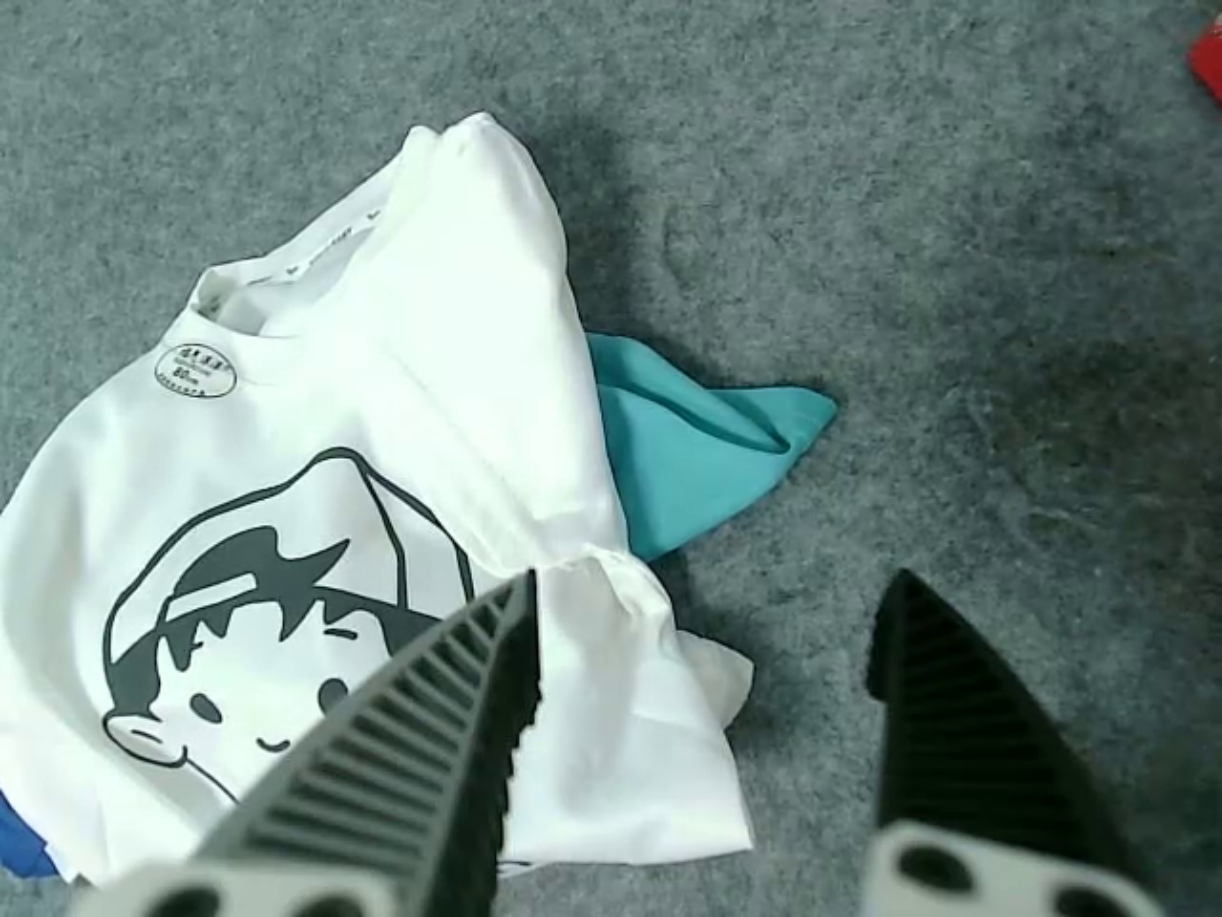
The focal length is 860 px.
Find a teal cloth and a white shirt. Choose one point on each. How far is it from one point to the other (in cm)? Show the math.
Teal cloth: at (697, 453), depth ~ 27.8 cm
White shirt: at (354, 440), depth ~ 28.8 cm
Difference in the image plane ~ 11.4 cm
Depth difference = 28.8 - 27.8 = 1.0 cm
Straight-line distance = sqrt(difference in the image plane**2 + depth difference**2) = sqrt(11.4**2 + 1.0**2) = 11.4 cm
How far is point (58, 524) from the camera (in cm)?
27.8
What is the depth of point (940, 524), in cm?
27.0
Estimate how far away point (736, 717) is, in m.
0.281
